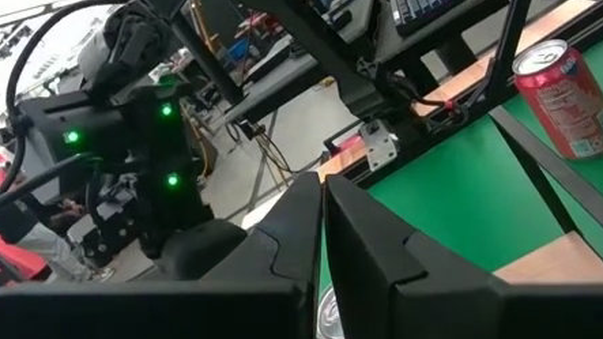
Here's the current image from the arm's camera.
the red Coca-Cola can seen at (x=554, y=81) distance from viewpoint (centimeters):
43.1
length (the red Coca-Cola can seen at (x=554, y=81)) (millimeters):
130
